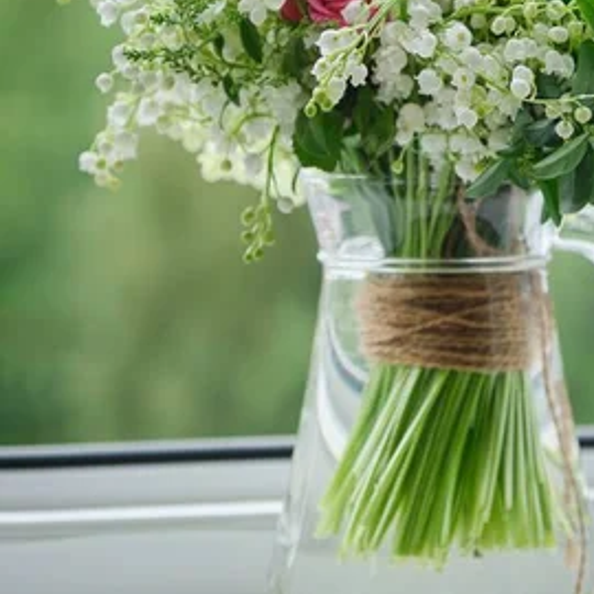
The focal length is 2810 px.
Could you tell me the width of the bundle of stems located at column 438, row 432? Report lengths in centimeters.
7.5cm
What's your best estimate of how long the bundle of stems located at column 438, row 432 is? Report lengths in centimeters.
15.4cm
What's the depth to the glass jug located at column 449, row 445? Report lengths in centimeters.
108.8cm
